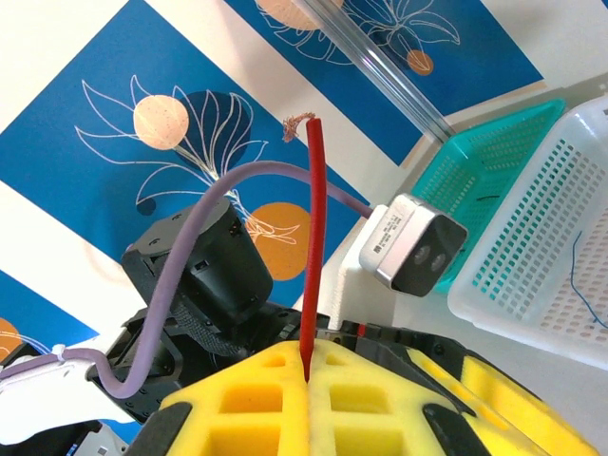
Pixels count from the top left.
Q1. Depth to pixel (375,201), please.
A1. Approximately 32.7 inches.

Q2. the depth at pixel (25,303)?
A2. Approximately 25.9 inches.

Q3. How far off is pixel (38,63) from whoever took this picture?
A3. Approximately 25.5 inches.

Q4. Find the depth of pixel (125,257).
A4. Approximately 8.2 inches.

Q5. What depth does the camera see pixel (50,52) at?
A5. Approximately 25.6 inches.

Q6. What's the camera depth reading for pixel (416,191)?
A6. Approximately 29.4 inches.

Q7. Distance of pixel (375,201) relative to pixel (50,52)?
A7. Approximately 26.8 inches.

Q8. Tell me the distance between pixel (444,121) and pixel (416,191).
A8. Approximately 8.1 inches.

